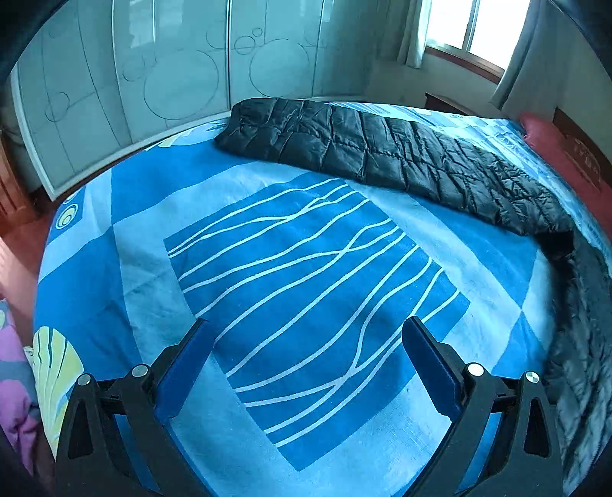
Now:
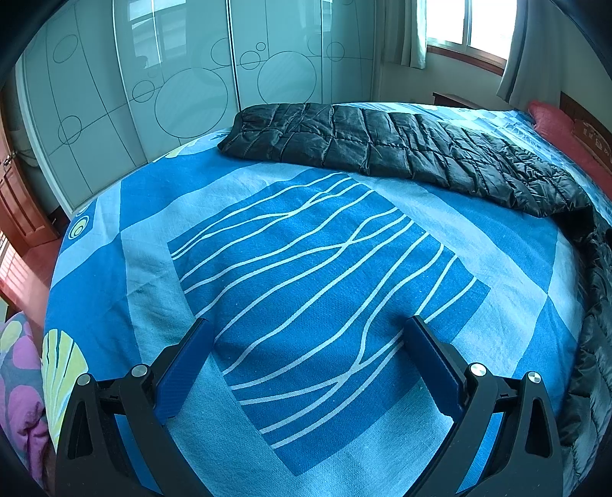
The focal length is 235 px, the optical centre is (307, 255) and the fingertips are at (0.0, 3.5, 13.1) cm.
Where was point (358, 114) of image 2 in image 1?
[355, 116]
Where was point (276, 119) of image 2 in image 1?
[274, 115]
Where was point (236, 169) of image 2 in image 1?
[233, 166]
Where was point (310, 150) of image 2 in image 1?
[309, 153]
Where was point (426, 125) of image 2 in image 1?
[421, 134]
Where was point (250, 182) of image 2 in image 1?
[248, 182]
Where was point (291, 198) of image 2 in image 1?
[290, 201]
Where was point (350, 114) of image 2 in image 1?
[348, 117]
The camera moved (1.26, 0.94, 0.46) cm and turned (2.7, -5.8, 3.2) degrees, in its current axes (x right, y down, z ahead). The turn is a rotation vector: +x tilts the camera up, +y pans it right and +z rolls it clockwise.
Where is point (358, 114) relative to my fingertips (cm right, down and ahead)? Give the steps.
In image 1: (355, 116)
Lens distortion: too large to triangulate
Estimated depth ~ 23.0 cm
Right of the camera ~ 5.8 cm
Down from the camera ~ -16.3 cm
Offset = (right, down, depth) - fingertips = (5.8, -16.3, 23.0) - (0.0, 3.5, 13.1) = (5.8, -19.8, 9.9) cm
Between the fingers? no
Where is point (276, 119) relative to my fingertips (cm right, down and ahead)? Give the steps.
In image 1: (274, 115)
Lens distortion: too large to triangulate
Estimated depth ~ 22.0 cm
Right of the camera ~ -3.4 cm
Down from the camera ~ -14.6 cm
Offset = (right, down, depth) - fingertips = (-3.4, -14.6, 22.0) - (0.0, 3.5, 13.1) = (-3.4, -18.1, 8.9) cm
Between the fingers? no
